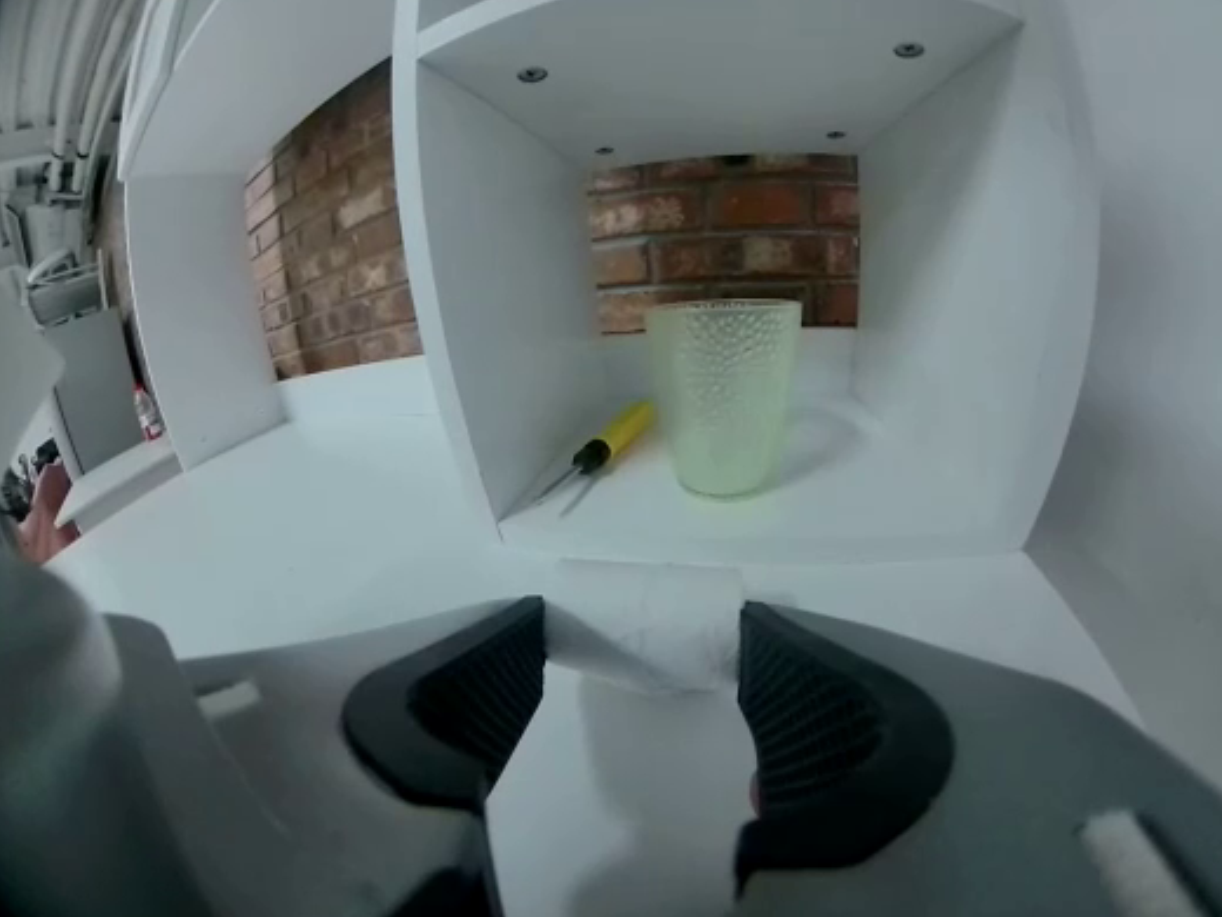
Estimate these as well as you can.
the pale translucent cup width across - 6.6 centimeters
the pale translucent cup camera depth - 15.5 centimeters
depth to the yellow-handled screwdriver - 27.9 centimeters
